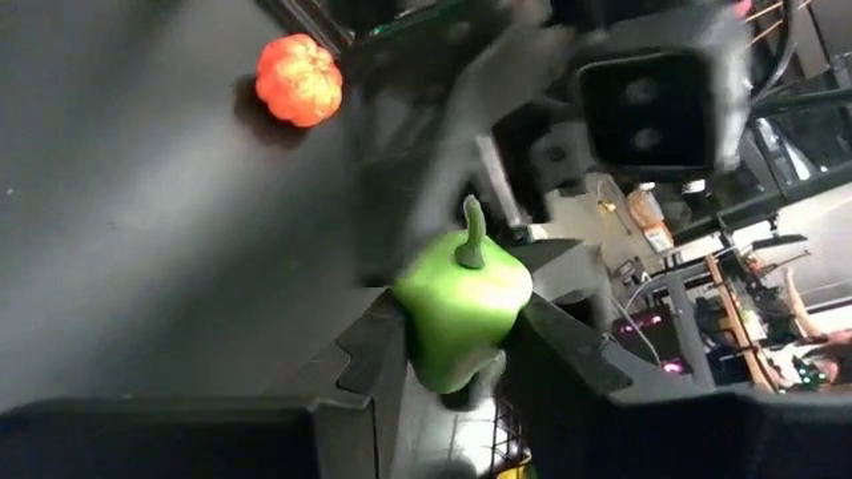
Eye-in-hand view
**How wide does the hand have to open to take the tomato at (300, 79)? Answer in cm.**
7.5

